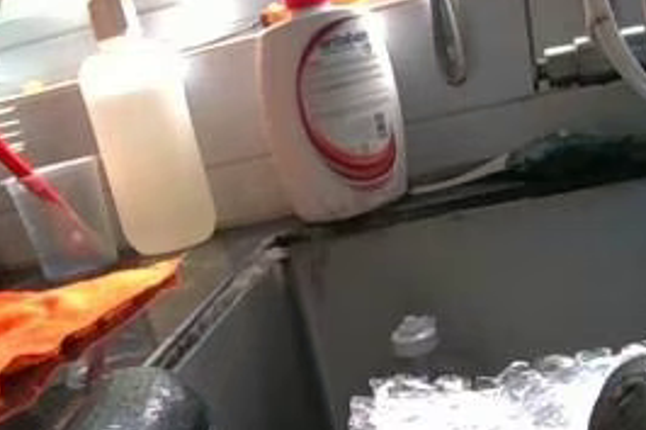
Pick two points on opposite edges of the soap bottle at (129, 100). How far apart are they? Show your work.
Real size: about 6.7 cm
Edges: (87, 109), (182, 89)
Size in the image = sqrt((182 - 87)^2 + (109 - 89)^2) = 97 px
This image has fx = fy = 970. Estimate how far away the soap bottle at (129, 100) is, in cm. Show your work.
Distance from the camera = focal length * real size / size in the image = 970 * 6.7 / 97 = 67.0 cm
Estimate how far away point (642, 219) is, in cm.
60.8
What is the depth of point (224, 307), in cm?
52.5
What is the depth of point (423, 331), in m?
0.600
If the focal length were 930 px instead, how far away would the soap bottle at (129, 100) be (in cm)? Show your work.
Distance from the camera = focal length * real size / size in the image = 930 * 6.7 / 97 = 64.2 cm
